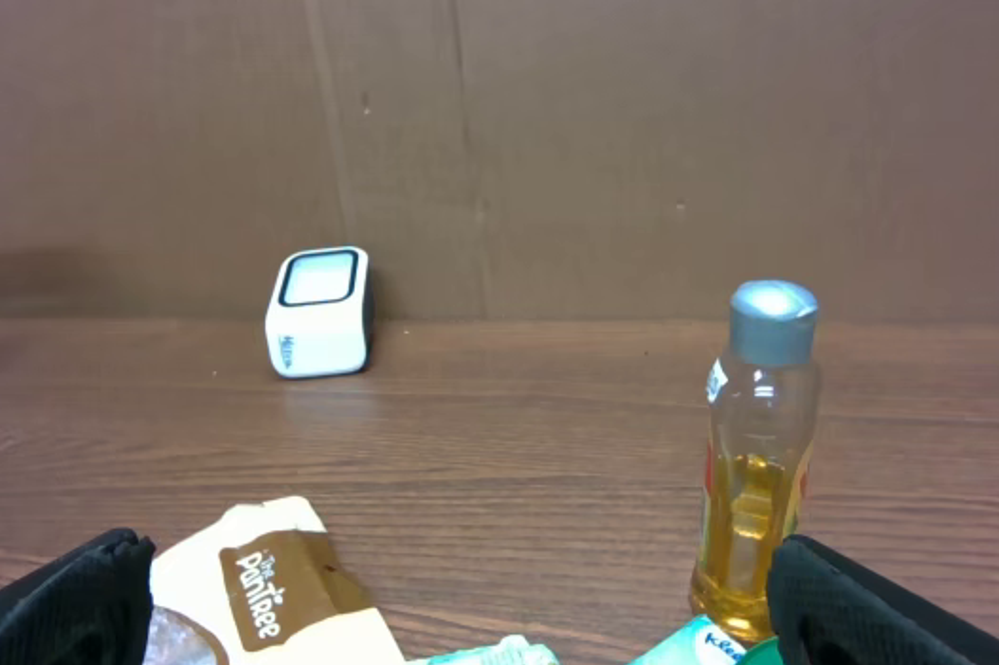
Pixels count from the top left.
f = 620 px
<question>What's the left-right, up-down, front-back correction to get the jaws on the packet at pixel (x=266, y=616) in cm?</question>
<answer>left by 10.3 / down by 17.9 / forward by 14.4</answer>
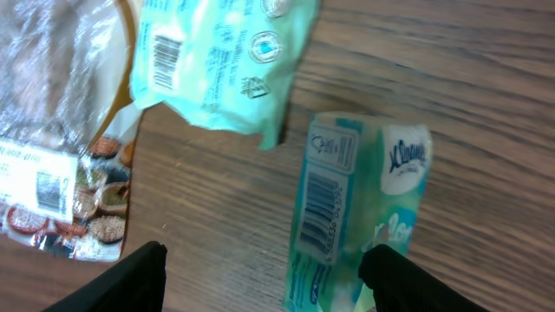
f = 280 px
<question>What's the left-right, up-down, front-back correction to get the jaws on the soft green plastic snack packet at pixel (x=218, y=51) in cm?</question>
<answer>left by 2.4 / up by 6.2 / forward by 5.3</answer>
